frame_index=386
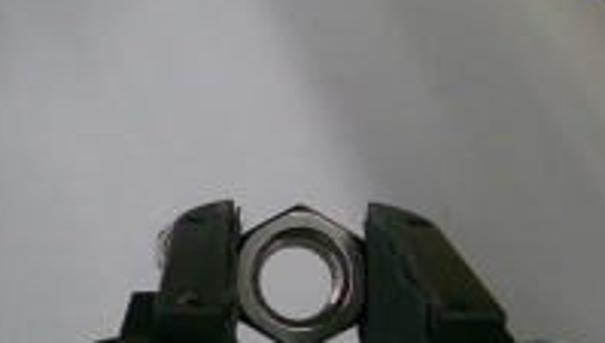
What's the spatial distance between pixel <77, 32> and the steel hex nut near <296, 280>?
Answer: 14.2cm.
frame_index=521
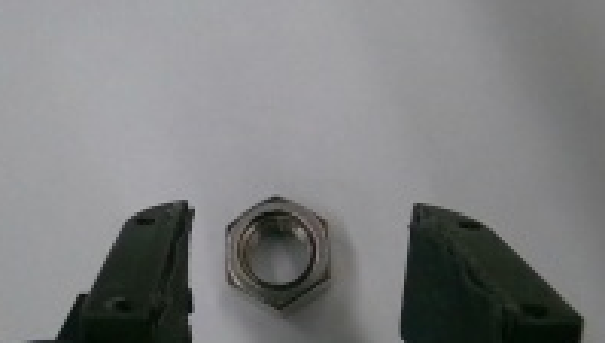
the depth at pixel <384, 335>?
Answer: 13.5cm.
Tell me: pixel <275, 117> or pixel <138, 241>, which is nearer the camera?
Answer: Pixel <138, 241>.
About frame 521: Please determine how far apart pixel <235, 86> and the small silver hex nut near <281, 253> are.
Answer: 4.2cm.
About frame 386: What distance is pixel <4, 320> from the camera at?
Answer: 23.0cm.
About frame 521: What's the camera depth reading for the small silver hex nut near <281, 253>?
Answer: 13.7cm.
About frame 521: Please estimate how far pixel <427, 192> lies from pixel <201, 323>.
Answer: 5.5cm.
